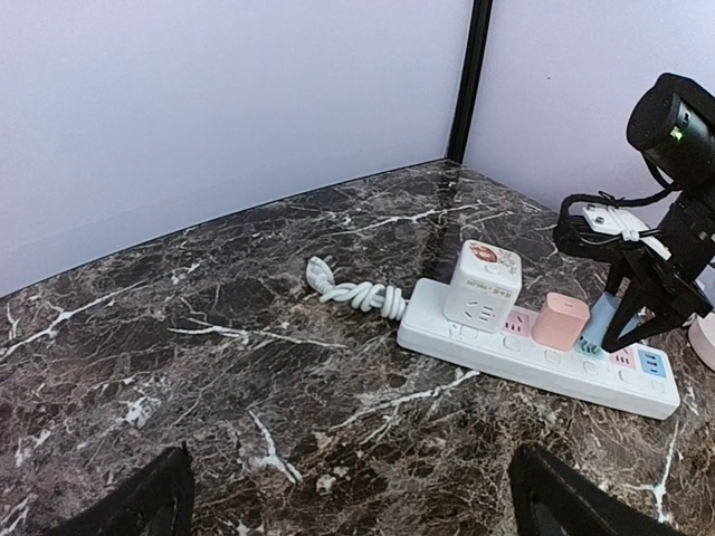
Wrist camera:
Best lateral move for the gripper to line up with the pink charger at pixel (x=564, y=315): right.
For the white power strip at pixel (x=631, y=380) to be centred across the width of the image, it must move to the left.
